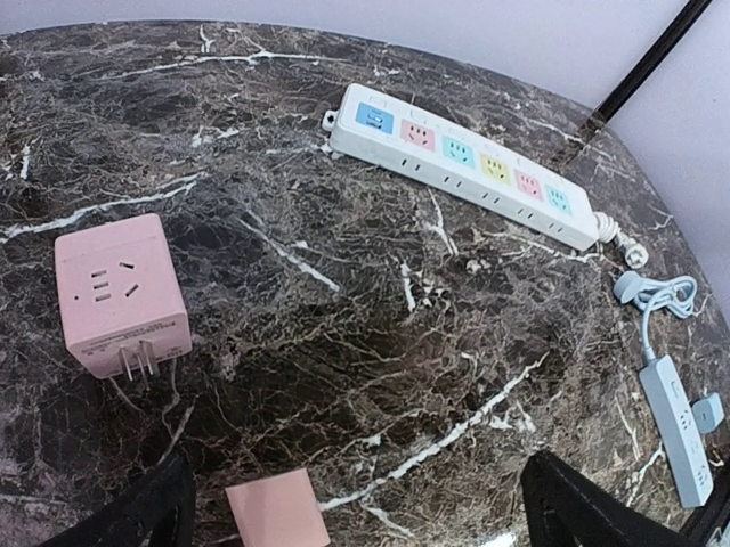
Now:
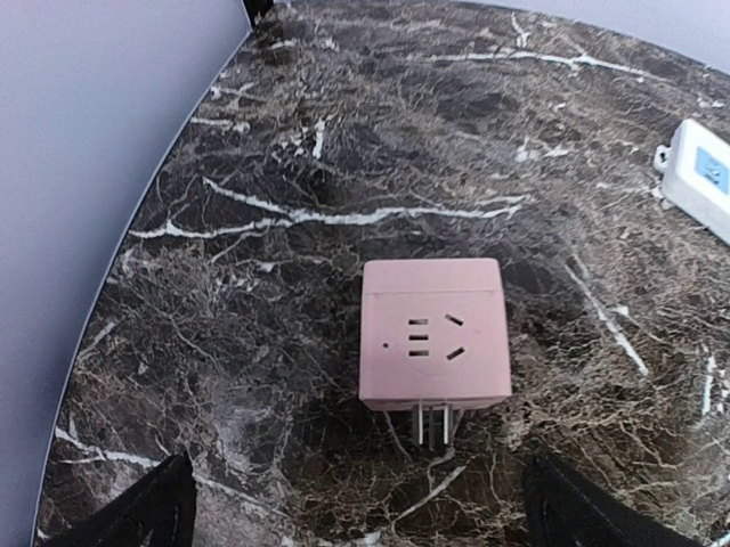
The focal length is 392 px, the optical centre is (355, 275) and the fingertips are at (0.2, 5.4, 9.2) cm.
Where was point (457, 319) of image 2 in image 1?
[129, 264]
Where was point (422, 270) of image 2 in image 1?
[97, 235]
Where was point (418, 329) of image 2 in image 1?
[99, 279]
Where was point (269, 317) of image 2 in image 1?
[1, 325]
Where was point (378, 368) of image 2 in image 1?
[73, 317]
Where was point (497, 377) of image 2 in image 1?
[169, 299]
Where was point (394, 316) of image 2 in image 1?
[80, 274]
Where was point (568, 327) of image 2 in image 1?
[251, 268]
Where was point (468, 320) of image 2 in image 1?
[138, 263]
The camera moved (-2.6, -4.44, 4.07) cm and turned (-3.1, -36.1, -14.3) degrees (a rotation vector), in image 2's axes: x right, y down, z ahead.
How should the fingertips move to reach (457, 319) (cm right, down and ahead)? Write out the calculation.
In image 1: (129, 264)
Lens distortion: too large to triangulate
Depth by eye ≈ 15.1 cm
Right of the camera ≈ 4.1 cm
Down from the camera ≈ 1.8 cm
From the fingertips = (right, down, depth) - fingertips = (4.1, 1.8, 15.1) - (0.2, 5.4, 9.2) = (3.9, -3.6, 5.9) cm
Between the fingers? no
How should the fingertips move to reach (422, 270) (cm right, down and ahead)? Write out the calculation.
In image 1: (97, 235)
Lens distortion: too large to triangulate
Depth by eye ≈ 16.1 cm
Right of the camera = (x - centre x) · depth / focal length = (422 - 355) · 16.1 / 392 = 2.8 cm
Down from the camera = (y - centre y) · depth / focal length = (270 - 275) · 16.1 / 392 = -0.2 cm
From the fingertips = (right, down, depth) - fingertips = (2.8, -0.2, 16.1) - (0.2, 5.4, 9.2) = (2.6, -5.6, 6.9) cm
Between the fingers? no
